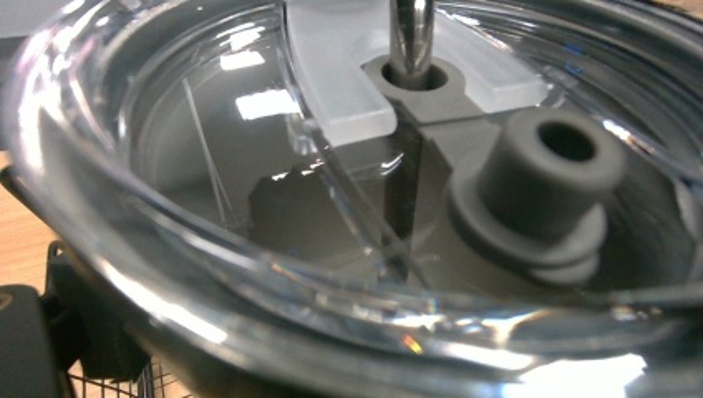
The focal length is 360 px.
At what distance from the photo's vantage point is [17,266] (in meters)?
0.21

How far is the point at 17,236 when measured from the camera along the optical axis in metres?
0.22

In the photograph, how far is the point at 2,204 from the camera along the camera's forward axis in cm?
23.1

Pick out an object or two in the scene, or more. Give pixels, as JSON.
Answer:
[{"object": "clear lid", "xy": [251, 166]}, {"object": "frosted slider", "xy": [349, 68]}, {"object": "grey rubber plug", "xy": [538, 184]}, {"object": "metal straw", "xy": [410, 37]}]

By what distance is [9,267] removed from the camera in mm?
207

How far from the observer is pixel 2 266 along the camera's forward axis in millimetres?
207
